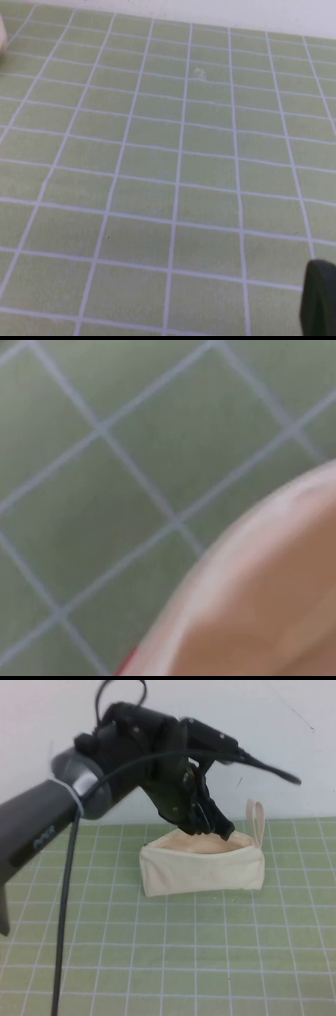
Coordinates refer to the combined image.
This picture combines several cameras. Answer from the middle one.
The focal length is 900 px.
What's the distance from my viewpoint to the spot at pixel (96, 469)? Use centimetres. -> 33.7 centimetres or so.
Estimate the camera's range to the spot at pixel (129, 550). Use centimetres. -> That's 32.7 centimetres.
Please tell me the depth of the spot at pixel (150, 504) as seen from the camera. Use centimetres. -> Looks like 33.1 centimetres.
